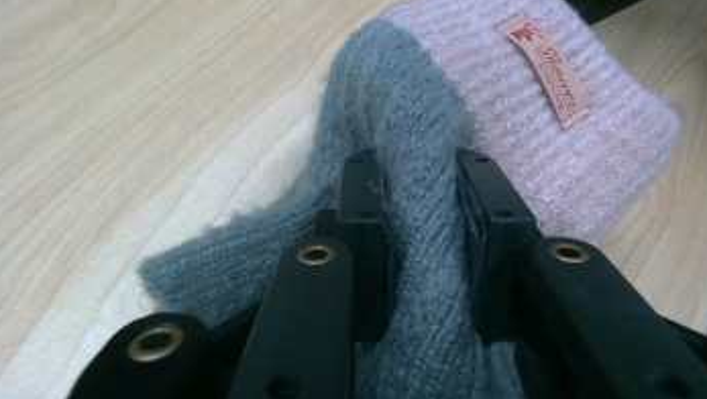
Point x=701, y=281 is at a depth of 148 mm.
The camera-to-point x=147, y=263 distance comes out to 153 mm.
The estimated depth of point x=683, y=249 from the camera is 154 mm.
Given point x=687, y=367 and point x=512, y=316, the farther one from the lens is point x=512, y=316.
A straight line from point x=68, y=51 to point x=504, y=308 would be 210 mm long.
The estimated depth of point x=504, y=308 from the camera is 79 mm.
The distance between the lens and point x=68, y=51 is 199 mm.
